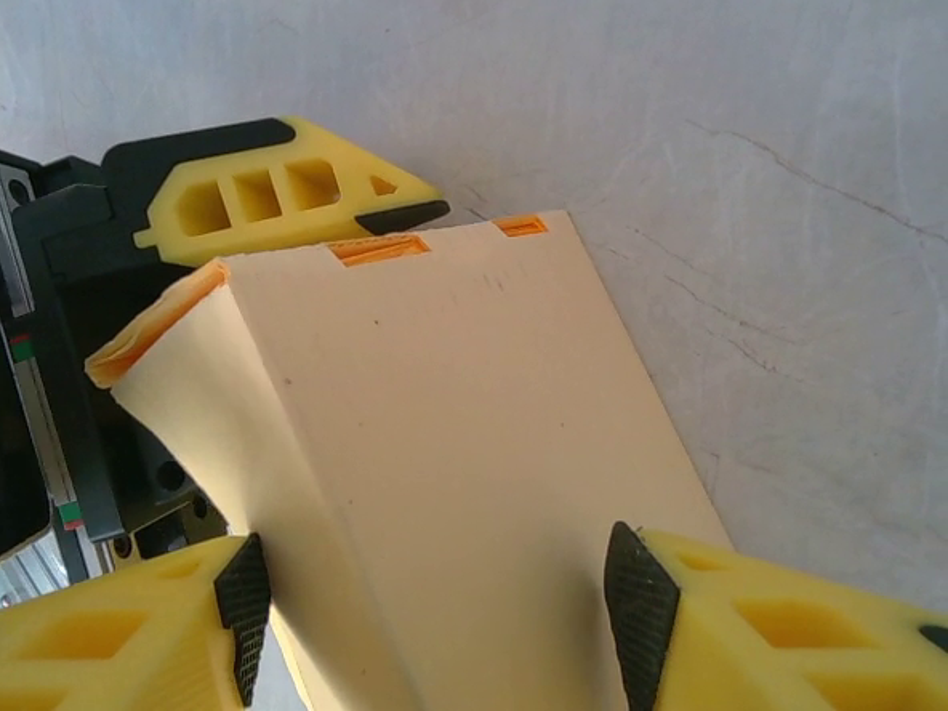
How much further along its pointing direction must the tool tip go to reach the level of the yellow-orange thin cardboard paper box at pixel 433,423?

Around 1.2cm.

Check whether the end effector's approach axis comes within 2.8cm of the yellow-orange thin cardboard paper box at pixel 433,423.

Yep.

